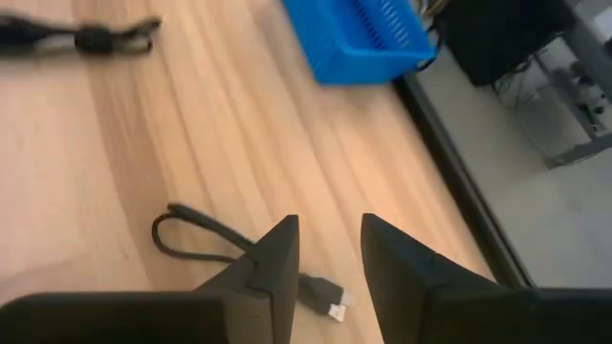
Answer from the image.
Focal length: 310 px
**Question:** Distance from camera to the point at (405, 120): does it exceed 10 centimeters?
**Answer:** Yes.

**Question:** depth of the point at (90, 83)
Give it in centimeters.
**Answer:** About 20.1 centimeters.

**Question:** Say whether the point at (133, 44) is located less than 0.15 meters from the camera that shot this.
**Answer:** No.

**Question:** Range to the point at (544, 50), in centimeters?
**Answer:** I'd estimate 217.8 centimeters.

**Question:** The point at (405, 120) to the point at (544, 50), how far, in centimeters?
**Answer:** 258.8 centimeters

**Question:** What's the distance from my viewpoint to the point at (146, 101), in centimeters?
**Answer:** It's about 21.3 centimeters away.

